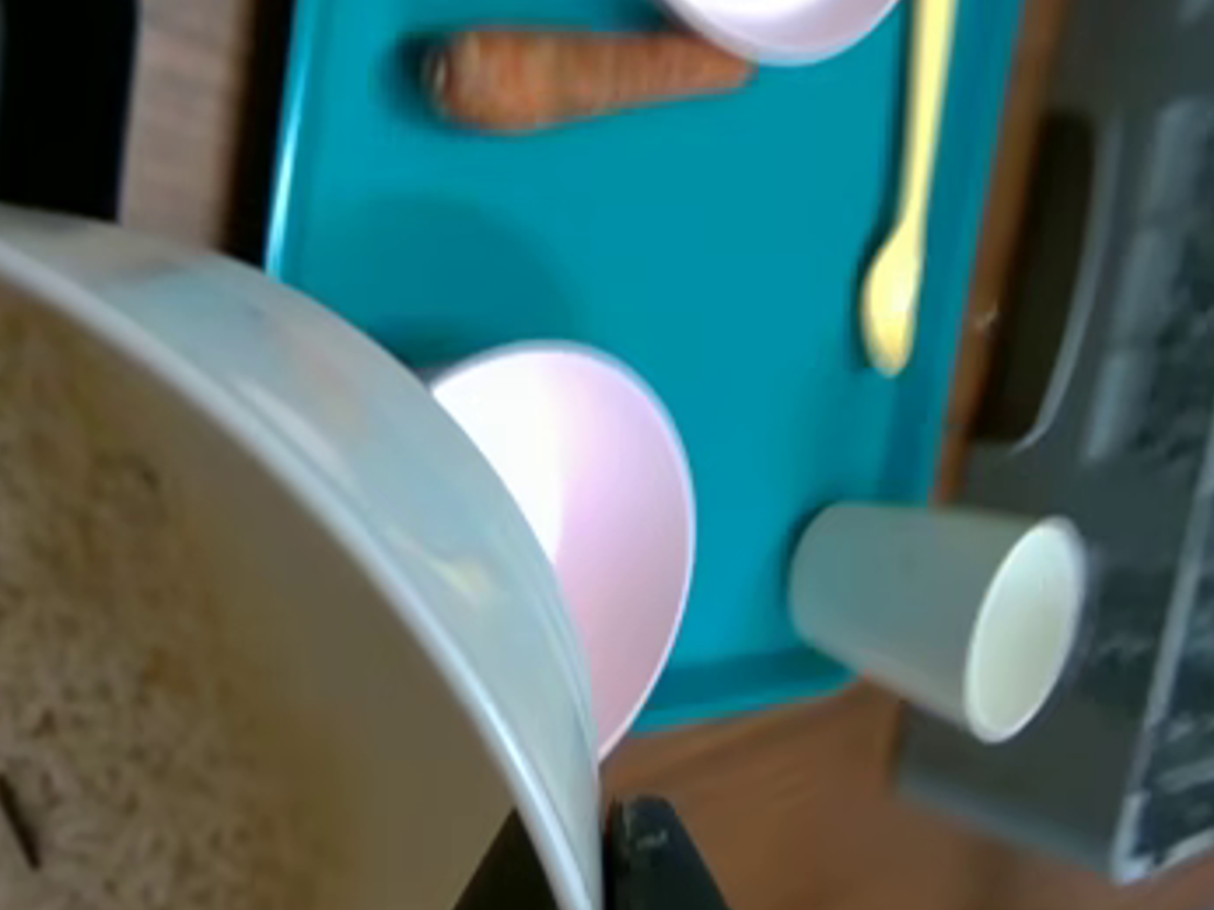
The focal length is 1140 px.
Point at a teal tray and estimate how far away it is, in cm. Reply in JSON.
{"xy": [655, 232], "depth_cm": 34.7}
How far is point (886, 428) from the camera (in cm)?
45.3
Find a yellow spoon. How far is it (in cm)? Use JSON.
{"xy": [897, 264], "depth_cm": 41.9}
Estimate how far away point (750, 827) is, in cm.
44.5
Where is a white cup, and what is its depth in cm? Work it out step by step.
Position in the image: (935, 593)
Endpoints: (793, 603), (1074, 635)
Size in the image = √((1074 − 793)² + (635 − 603)²) = 283 px
True size ≈ 10.2 cm
Distance = focal length × true size ÷ size in the image = 1140 × 10.2 ÷ 283 = 41.1 cm
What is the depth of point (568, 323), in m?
0.329
